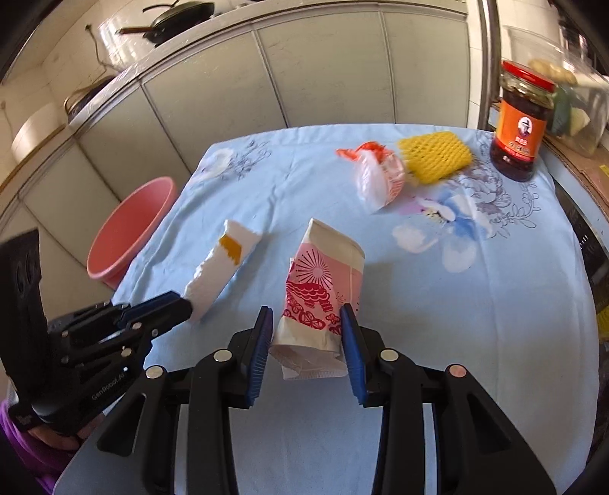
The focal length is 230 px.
[request] Tell me the distance from the camera to the spot at x=337, y=383.
1: 18 inches
2: 5 inches
3: 10 inches
[reply] 2
[request] What is the distance between the camera and the spot at x=227, y=352? Round it.
[reply] 3 inches
[request] Which of the two, the spot at x=295, y=302 or the spot at x=246, y=321, is further from the camera?
1: the spot at x=246, y=321
2: the spot at x=295, y=302
[reply] 1
